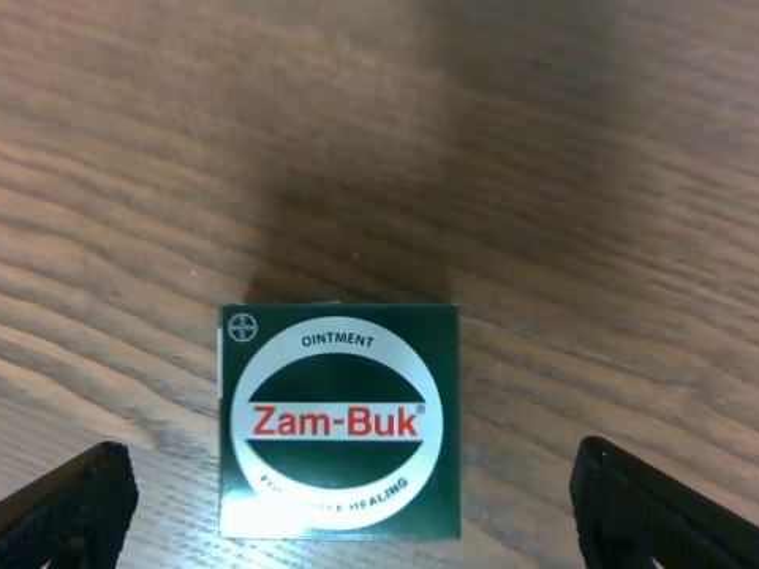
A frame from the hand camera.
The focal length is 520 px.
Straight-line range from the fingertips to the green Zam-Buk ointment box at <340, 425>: 4 cm.
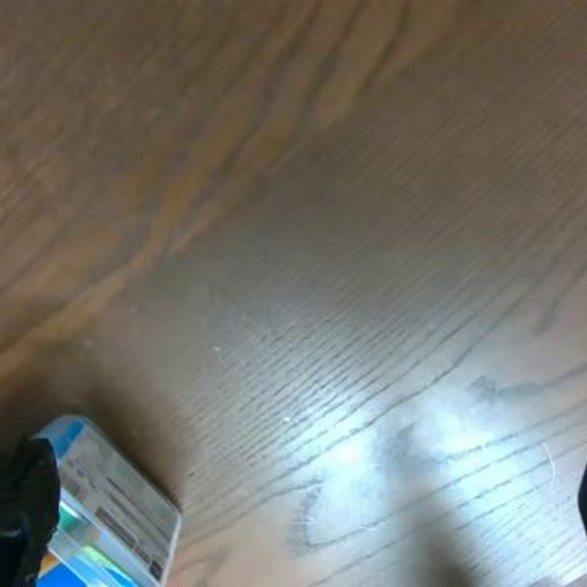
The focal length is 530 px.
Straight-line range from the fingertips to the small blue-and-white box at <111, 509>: 26 cm.
